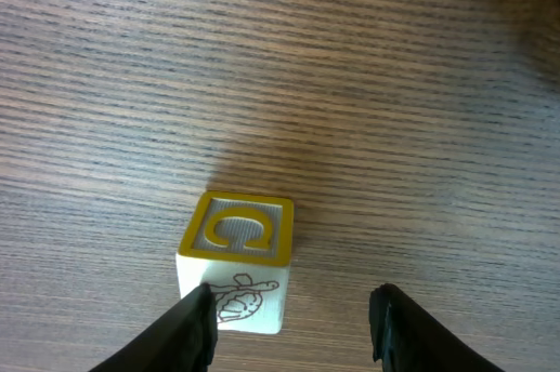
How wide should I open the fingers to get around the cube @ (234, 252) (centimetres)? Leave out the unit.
2.9
